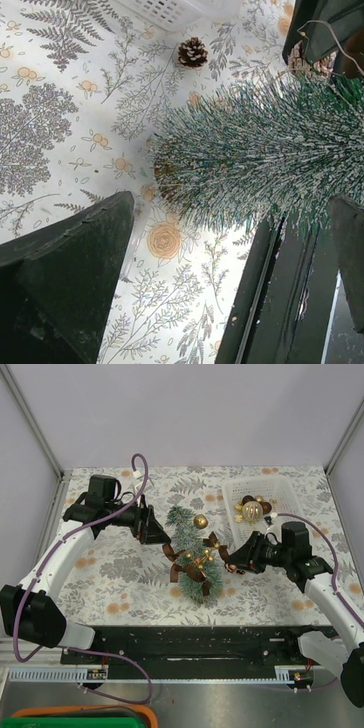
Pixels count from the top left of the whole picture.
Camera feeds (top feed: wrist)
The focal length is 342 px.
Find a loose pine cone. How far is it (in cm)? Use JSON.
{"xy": [193, 51], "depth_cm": 42.3}
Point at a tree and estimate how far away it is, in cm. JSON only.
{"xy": [319, 146], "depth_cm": 18.9}
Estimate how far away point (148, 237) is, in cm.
37.5
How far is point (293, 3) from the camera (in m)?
0.606
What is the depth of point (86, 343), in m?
0.103
